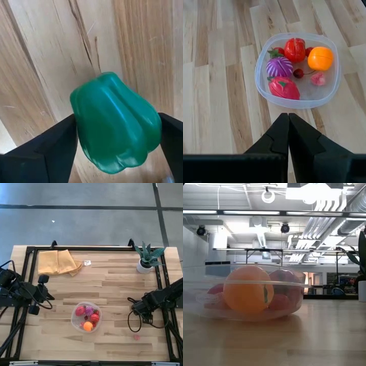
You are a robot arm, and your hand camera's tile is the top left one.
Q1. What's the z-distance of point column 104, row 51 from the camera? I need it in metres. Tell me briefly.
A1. Point column 104, row 51 sits 0.102 m from the camera.

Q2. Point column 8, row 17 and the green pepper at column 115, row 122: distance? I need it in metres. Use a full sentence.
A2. The distance separating point column 8, row 17 and the green pepper at column 115, row 122 is roughly 0.085 m.

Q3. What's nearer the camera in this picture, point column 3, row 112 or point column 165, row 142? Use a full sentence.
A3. Weighing point column 3, row 112 against point column 165, row 142 for camera distance, the nearer is point column 165, row 142.

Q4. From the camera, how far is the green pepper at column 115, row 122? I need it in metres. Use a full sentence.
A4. The camera is separated from the green pepper at column 115, row 122 by 0.083 m.

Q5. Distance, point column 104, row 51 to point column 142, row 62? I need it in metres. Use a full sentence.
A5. The 3D distance between point column 104, row 51 and point column 142, row 62 comes to 0.026 m.

